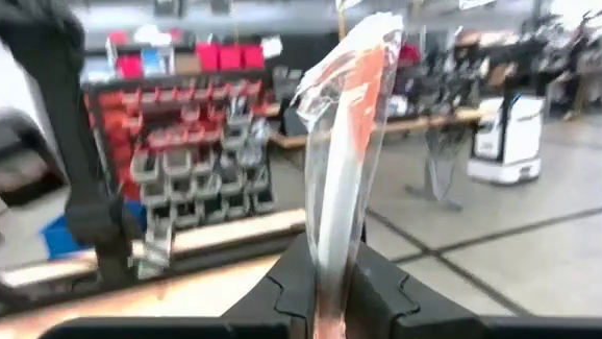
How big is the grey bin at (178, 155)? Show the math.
Real size ≈ 18.6 cm
Edges: (178, 148), (178, 177)
Size in the image = 177 − 148 = 29 px
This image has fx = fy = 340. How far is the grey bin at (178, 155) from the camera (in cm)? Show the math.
Distance = focal length × real size ÷ size in the image = 340 × 18.6 ÷ 29 = 218.1 cm
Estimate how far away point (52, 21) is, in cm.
40.2
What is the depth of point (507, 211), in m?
2.68
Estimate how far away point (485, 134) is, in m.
3.23
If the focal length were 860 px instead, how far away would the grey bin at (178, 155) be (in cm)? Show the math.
Distance = focal length × real size ÷ size in the image = 860 × 18.6 ÷ 29 = 551.6 cm
